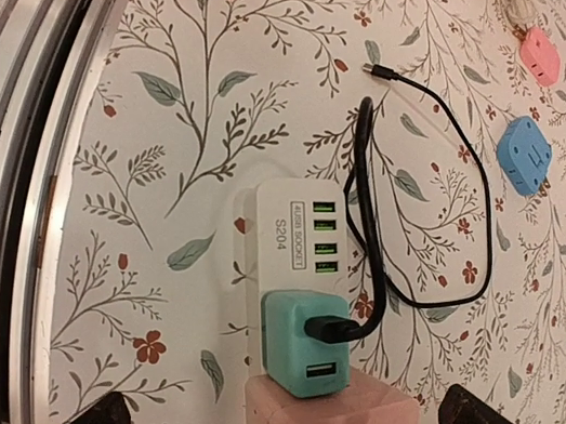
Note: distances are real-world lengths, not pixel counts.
Operator: Work out how far the point at (51,257) is from the point at (504,216).
Robot: Approx. 331 mm
Operator: How much more depth does the point at (383,370) have than the point at (332,249)?
Robot: Approx. 32 mm
Operator: Give me the depth of the point at (130,5).
Robot: Approx. 206 mm
